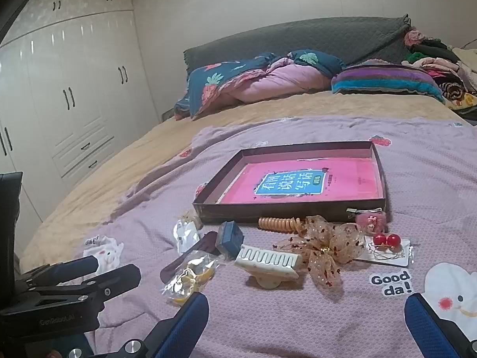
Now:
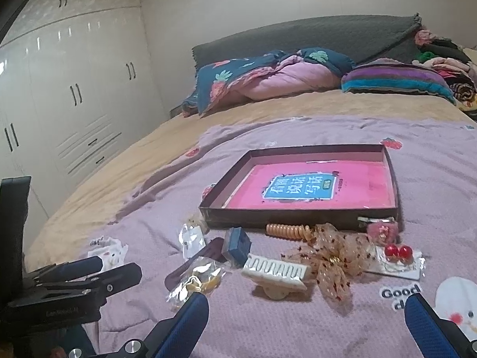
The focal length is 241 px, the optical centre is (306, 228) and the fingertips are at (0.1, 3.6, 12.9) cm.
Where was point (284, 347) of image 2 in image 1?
[277, 334]
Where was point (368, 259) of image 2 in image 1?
[357, 247]
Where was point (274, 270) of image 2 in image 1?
[267, 259]
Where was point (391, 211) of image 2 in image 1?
[379, 202]
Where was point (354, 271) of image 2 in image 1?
[344, 259]
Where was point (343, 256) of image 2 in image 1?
[332, 245]
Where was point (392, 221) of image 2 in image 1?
[380, 211]
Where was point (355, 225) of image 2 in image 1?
[344, 216]
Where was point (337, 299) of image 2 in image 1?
[328, 285]
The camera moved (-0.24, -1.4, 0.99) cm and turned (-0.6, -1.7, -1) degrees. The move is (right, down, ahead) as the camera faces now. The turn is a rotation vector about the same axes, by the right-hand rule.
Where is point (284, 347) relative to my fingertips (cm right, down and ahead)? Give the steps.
In image 1: (277, 334)
Lens distortion: too large to triangulate
Depth by eye ≈ 21.5 cm
Right of the camera ≈ -2.2 cm
Down from the camera ≈ 11.7 cm
From the fingertips = (right, down, depth) − fingertips = (-2.2, 11.7, 21.5) − (0.1, 3.6, 12.9) = (-2.3, 8.1, 8.6) cm
Between the fingers? no
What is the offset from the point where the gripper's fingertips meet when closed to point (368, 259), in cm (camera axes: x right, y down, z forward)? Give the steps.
In image 1: (357, 247)
Lens distortion: too large to triangulate
Depth by eye ≈ 25.0 cm
Right of the camera = (x − centre x) × depth / focal length = (368 − 306) × 25.0 / 241 = 6.4 cm
Down from the camera = (y − centre y) × depth / focal length = (259 − 228) × 25.0 / 241 = 3.2 cm
From the fingertips = (right, down, depth) − fingertips = (6.4, 3.2, 25.0) − (0.1, 3.6, 12.9) = (6.3, -0.4, 12.1) cm
Between the fingers? no
